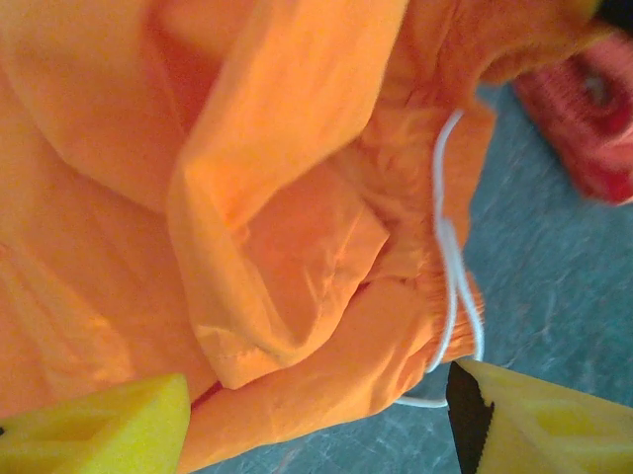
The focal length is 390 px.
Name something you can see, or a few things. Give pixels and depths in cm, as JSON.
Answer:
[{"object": "drawstring", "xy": [450, 257], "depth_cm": 21.7}, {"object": "gathered waistband", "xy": [435, 326], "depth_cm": 21.4}]

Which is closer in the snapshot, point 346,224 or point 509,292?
point 346,224

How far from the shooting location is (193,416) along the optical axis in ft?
0.55

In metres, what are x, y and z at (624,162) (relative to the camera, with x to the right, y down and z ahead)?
(0.220, -0.053, 0.271)

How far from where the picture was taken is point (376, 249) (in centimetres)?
20.4

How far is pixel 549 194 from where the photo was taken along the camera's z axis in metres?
0.30

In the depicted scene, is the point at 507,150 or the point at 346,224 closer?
the point at 346,224

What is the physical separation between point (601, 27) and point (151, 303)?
0.735 ft

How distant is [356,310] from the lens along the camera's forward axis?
0.655 ft

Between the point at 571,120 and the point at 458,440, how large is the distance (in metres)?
0.28

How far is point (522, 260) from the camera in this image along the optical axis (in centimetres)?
28.5

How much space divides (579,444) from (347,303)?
146 millimetres

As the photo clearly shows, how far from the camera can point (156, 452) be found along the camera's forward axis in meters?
0.08

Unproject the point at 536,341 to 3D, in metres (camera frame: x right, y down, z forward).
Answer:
(0.165, 0.076, 0.282)

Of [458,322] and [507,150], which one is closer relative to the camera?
[458,322]

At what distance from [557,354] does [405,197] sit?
0.18 metres

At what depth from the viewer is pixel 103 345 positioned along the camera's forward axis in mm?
163

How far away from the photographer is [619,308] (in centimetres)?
31.2
